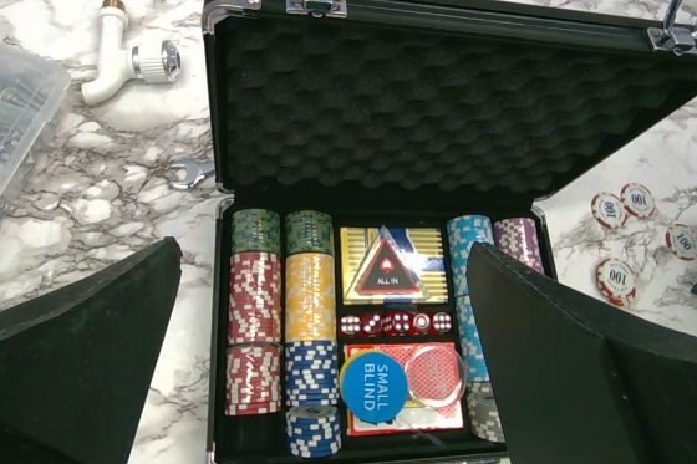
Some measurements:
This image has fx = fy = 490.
<question>How far is the small wrench from me, looking through this camera (m)?</question>
<answer>around 0.439 m</answer>
<question>How far is the blue disc at (374, 381) from me, looking through this camera (m)?</question>
<answer>around 0.365 m</answer>
<question>How far is the white pipe fitting from me, looking through this camera (m)?</question>
<answer>around 0.436 m</answer>
<question>Am I right that the blue disc at (374, 381) is wider than 0.1 m?</question>
<answer>no</answer>
<question>Tell me how far it is between the small wrench at (197, 169) and the white pipe fitting at (153, 62). I need it in m.</question>
<answer>around 0.104 m</answer>
